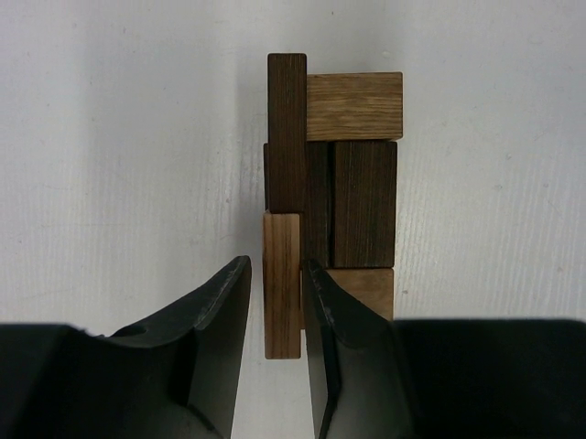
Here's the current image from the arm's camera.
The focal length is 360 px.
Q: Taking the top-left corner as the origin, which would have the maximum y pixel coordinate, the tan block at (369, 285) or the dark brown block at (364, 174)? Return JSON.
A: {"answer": "the tan block"}
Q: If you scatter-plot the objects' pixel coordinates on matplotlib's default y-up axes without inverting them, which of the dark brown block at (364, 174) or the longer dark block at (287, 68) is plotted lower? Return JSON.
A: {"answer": "the longer dark block"}
